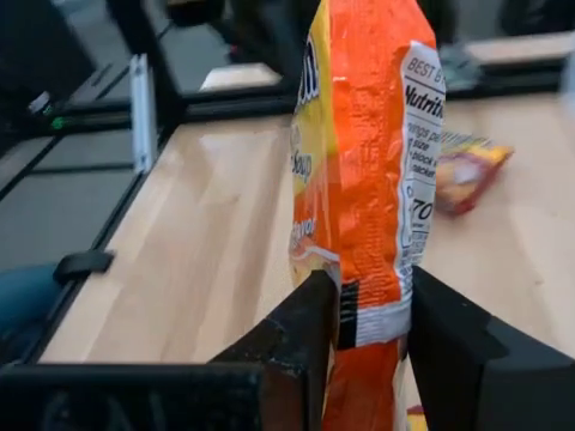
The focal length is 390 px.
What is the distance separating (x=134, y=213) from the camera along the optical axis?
461 millimetres

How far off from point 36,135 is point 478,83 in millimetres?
666

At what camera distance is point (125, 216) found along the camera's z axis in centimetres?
46.2

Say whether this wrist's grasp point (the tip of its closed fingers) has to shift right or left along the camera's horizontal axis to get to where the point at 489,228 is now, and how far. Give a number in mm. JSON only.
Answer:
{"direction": "right", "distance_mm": 167}

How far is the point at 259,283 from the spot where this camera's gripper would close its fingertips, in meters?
0.253

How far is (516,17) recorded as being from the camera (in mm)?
2262

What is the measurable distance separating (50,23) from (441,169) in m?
3.135

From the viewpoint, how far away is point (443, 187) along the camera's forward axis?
0.350 m

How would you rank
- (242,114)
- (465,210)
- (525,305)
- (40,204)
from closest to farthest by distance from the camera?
(525,305), (465,210), (242,114), (40,204)

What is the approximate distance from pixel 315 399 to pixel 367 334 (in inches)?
0.67

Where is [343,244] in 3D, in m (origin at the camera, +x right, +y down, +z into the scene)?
(0.012, 0.006, 0.079)

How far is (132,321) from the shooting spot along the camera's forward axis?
352mm

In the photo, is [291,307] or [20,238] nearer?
[291,307]

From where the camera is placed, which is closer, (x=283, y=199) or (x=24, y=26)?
(x=283, y=199)

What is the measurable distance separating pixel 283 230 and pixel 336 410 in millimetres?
310

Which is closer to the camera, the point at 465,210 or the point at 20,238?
the point at 465,210

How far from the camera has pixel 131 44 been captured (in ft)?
1.690

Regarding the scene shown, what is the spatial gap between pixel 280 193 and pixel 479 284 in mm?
226

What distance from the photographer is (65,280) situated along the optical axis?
407 mm

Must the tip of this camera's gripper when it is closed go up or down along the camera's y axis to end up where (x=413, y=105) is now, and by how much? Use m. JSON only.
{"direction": "up", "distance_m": 0.043}

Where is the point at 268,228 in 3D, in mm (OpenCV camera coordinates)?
(-18, 13, 401)

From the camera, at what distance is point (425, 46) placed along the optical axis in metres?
0.080

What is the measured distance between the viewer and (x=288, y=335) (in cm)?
6.7

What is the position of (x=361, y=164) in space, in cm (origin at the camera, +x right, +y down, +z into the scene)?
(1.5, -1.0, 7.8)

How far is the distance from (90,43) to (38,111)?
3.558 m

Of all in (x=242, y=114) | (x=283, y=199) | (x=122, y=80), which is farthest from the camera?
(x=122, y=80)

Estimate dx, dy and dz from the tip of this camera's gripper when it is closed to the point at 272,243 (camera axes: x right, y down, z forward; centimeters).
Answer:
(-3.4, 0.9, 27.8)
